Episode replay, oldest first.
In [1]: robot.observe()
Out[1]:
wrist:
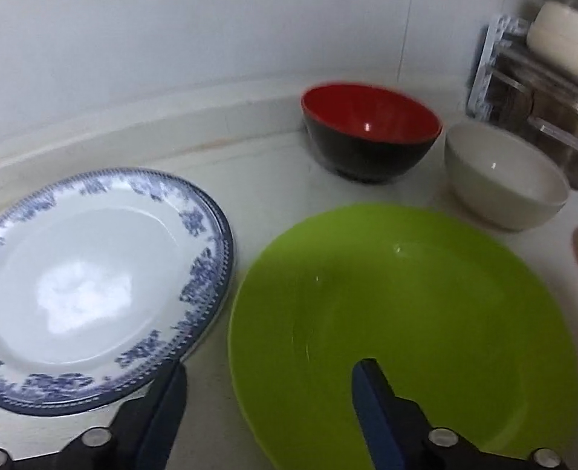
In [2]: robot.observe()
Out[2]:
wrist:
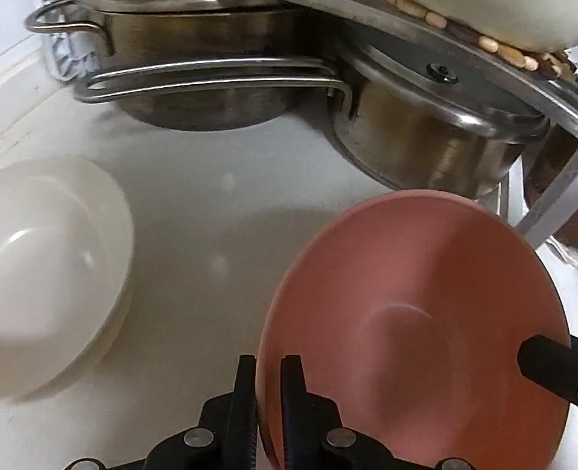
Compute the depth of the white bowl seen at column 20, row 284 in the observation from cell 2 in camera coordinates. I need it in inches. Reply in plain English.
The camera is 6.3 inches from the white bowl seen at column 20, row 284 in the observation from cell 2.

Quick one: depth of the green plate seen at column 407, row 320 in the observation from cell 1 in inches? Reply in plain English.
I'd say 7.9 inches.

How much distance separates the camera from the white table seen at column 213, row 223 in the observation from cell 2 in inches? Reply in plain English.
Maybe 8.0 inches.

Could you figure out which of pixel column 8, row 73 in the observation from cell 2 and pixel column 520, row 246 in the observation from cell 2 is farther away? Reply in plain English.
My answer is pixel column 8, row 73 in the observation from cell 2.

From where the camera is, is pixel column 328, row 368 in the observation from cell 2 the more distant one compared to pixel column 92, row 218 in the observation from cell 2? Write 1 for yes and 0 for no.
0

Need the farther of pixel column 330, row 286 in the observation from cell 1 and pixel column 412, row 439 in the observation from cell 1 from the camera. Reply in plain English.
That's pixel column 330, row 286 in the observation from cell 1.

